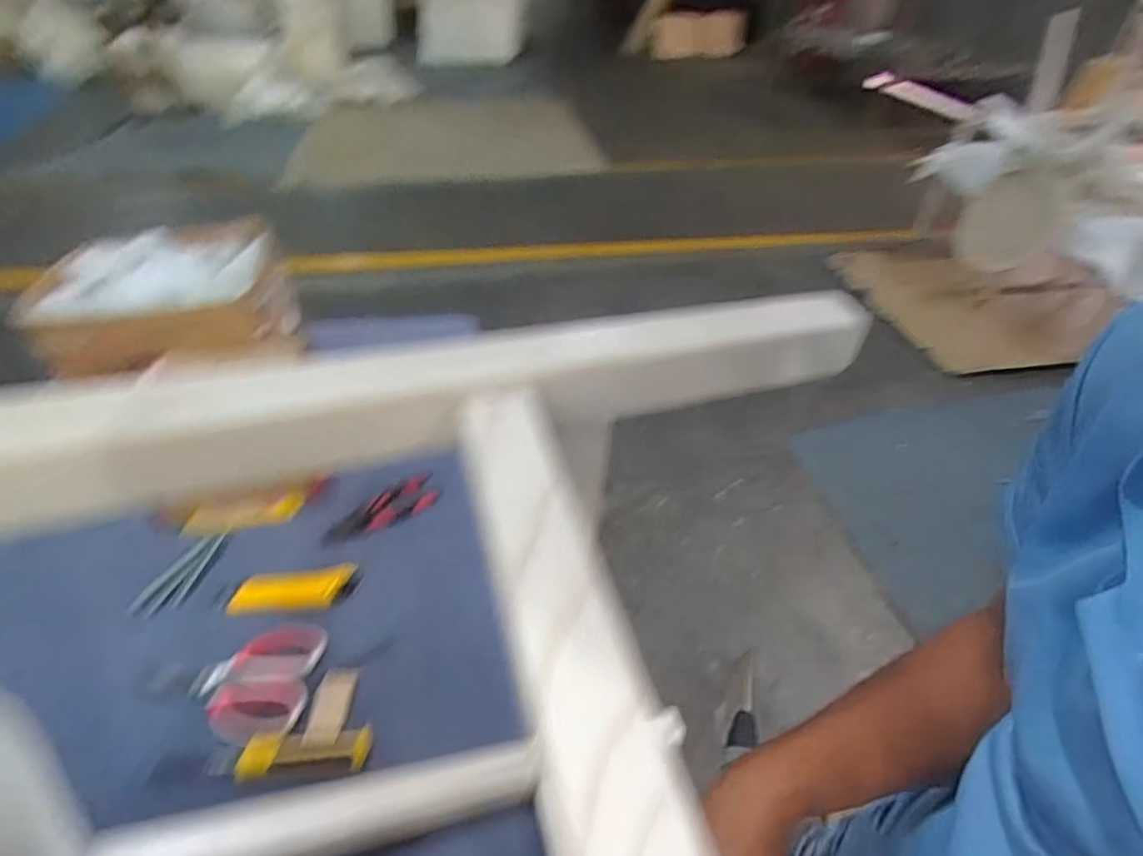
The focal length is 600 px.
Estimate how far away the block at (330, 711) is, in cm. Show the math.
Opposite edges: (342, 668), (320, 744)
Physical size parallel to the image plane ≈ 8.1 cm
Size in the image = √((342 − 320)² + (744 − 668)²) = 79 px
Depth = focal length × physical size / size in the image = 600 × 8.1 / 79 = 61.5 cm
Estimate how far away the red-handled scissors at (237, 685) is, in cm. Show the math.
Opposite edges: (149, 696), (327, 636)
Physical size parallel to the image plane ≈ 20.0 cm
Size in the image = √((327 − 149)² + (696 − 636)²) = 188 px
Depth = focal length × physical size / size in the image = 600 × 20.0 / 188 = 63.8 cm
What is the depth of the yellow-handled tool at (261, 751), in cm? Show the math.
Opposite edges: (153, 769), (373, 748)
Physical size parallel to the image plane ≈ 21.3 cm
Size in the image = √((373 − 153)² + (769 − 748)²) = 221 px
Depth = focal length × physical size / size in the image = 600 × 21.3 / 221 = 57.8 cm
